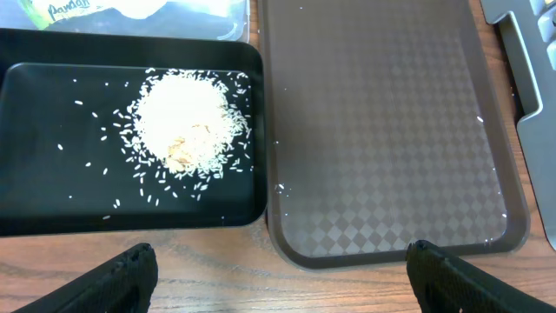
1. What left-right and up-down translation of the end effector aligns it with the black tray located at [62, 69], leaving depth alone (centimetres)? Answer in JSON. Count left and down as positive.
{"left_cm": 23.0, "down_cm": -2.6}
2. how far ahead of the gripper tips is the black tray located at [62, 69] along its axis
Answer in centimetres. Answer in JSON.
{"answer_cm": 23.5}
